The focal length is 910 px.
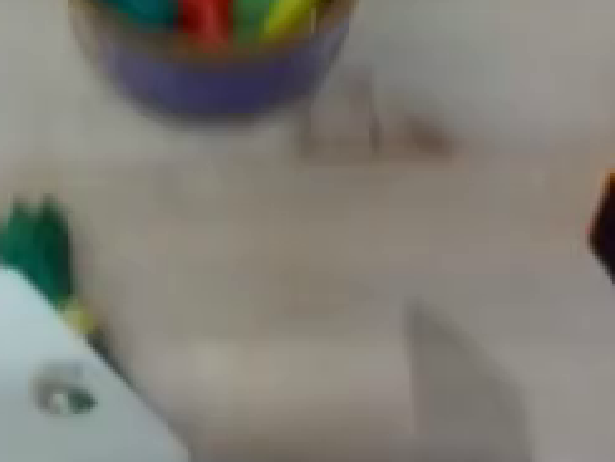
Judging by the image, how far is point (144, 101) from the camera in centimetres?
42.2

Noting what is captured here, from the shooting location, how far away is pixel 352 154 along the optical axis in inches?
17.27

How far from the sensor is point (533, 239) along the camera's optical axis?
43.7 cm

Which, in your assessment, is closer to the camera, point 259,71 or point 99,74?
point 259,71

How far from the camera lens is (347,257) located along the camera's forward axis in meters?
0.423

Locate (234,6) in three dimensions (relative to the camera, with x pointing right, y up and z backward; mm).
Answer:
(-31, 95, -383)

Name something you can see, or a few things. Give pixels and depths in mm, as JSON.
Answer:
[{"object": "dark-green vegetable", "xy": [43, 247], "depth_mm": 398}]

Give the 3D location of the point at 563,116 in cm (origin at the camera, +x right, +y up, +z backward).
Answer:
(12.1, 5.6, -45.9)

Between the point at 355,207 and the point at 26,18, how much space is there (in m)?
0.188

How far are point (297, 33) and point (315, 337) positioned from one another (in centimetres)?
13.4

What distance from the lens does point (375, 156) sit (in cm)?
44.0

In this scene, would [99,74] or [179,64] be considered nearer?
[179,64]

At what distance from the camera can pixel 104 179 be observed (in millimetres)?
419

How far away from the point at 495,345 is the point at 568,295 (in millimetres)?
42

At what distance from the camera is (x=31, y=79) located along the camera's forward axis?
431 mm

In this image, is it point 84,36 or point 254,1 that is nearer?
point 254,1

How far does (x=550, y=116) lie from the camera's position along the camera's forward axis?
0.458 meters

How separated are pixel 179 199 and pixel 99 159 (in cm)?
4.3
